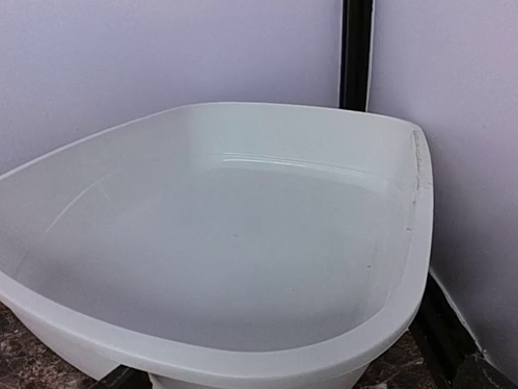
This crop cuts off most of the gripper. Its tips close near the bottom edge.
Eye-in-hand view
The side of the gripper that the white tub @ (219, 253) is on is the left.
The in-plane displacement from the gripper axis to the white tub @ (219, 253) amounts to 7 cm left and 8 cm down.
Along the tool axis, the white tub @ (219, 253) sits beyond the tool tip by 19 cm.
